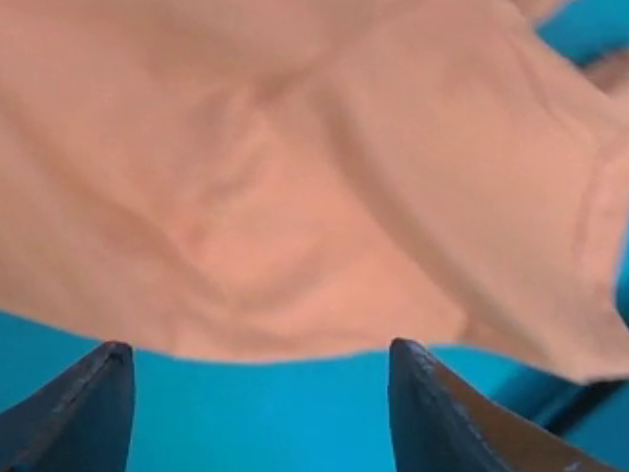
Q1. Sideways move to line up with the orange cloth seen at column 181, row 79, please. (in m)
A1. Left 0.027 meters

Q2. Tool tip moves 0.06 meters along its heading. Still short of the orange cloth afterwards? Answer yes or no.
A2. Yes

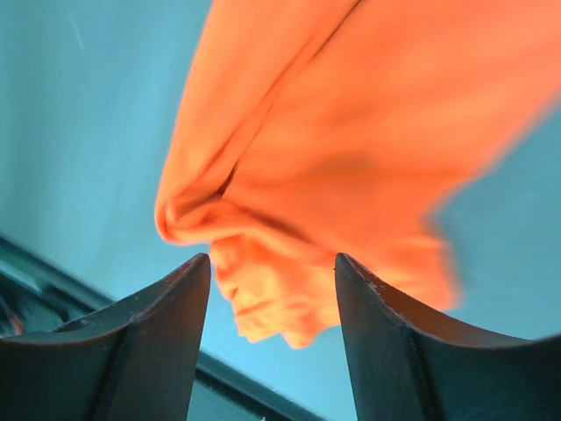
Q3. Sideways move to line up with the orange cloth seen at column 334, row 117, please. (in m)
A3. Right 0.037 meters

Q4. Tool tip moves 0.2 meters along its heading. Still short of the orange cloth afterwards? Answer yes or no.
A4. No

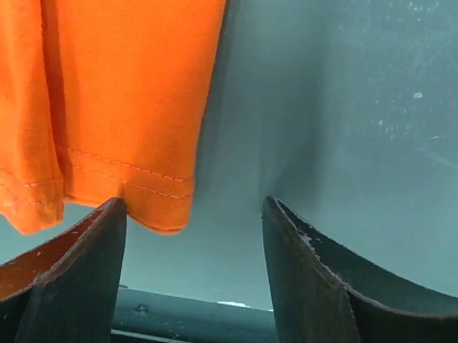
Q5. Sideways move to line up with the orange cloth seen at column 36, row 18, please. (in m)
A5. Left 0.049 meters

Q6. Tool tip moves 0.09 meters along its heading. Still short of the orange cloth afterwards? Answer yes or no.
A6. No

